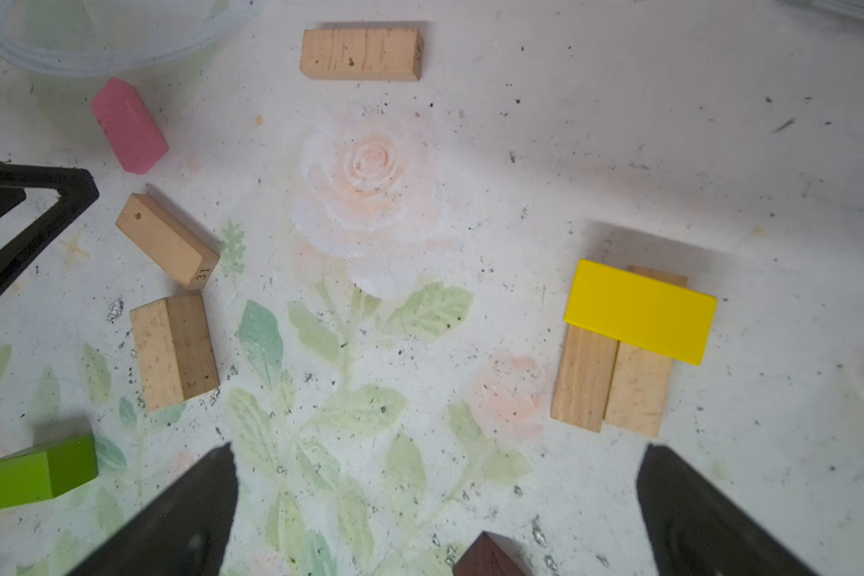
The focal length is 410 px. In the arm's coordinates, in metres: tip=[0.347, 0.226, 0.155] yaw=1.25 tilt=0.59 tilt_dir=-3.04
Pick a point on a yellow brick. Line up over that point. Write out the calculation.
Yellow brick: at (642, 312)
Going straight down, the gripper lands at: (502, 346)
Gap right in the image ≈ 0.067 m
Gap up in the image ≈ 0.023 m
Image right, in the arm's axes = (cos(yaw), sin(yaw)) = (cos(1.25), sin(1.25)) = (0.315, 0.949)
Image up, in the arm's axes = (-sin(yaw), cos(yaw)) = (-0.949, 0.315)
Move = gap right * image right + gap up * image up = 0.067 * (0.315, 0.949) + 0.023 * (-0.949, 0.315) = (-0.001, 0.071) m
Goal = tip + move = (0.347, 0.226) + (-0.001, 0.071) = (0.346, 0.297) m
Length of the move = sqrt((-0.001)^2 + 0.071^2) = 0.071 m
Already lined up (within 0.02 m)? 0.071 >= 0.02, so no
